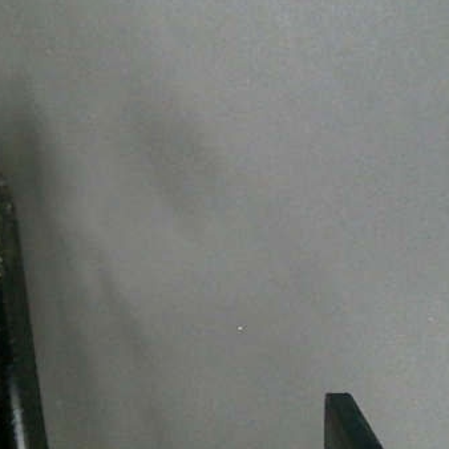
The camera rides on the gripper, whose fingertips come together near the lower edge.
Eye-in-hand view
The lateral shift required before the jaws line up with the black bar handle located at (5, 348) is 4.5 centimetres to the left.
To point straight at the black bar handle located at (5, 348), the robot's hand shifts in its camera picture up.
